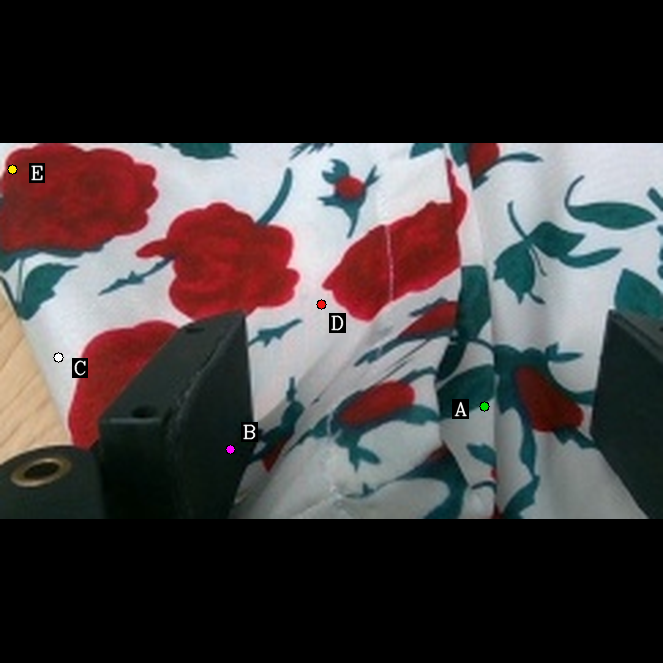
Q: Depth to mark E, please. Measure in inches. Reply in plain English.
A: I'd say 6.0 inches.
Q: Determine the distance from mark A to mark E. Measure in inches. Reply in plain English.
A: About 5.0 inches, straight-line.
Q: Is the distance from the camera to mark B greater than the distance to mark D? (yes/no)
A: no
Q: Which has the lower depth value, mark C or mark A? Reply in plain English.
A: Pretty sure it's mark A.
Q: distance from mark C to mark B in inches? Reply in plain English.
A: I'd say 2.2 inches.
